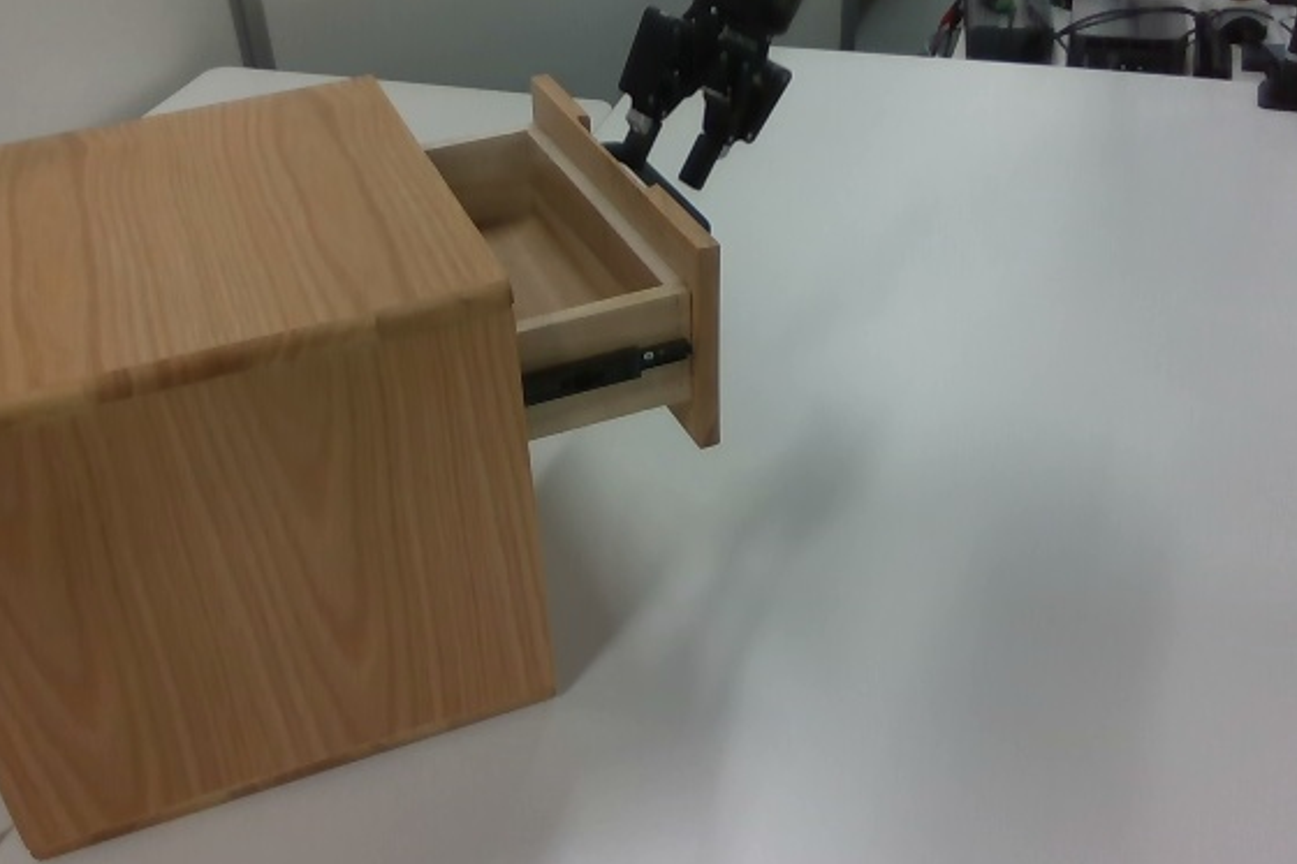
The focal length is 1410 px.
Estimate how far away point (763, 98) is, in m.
1.030
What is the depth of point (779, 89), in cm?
103.2
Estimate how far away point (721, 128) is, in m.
1.029
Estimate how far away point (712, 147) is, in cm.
103.2
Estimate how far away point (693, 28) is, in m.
0.955
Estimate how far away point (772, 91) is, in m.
1.029
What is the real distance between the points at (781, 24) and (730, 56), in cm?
4.0
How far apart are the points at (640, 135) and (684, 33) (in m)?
0.074
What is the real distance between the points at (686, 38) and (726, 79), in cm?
4.3
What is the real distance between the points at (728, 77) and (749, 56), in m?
0.021
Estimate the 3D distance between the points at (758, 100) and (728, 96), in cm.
2.5
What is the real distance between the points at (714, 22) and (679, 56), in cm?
3.5
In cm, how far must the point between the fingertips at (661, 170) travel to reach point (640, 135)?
4.8
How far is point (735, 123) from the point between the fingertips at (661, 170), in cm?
6.4
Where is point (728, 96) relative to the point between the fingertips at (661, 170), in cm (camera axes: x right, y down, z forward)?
4.9, -5.4, 0.1
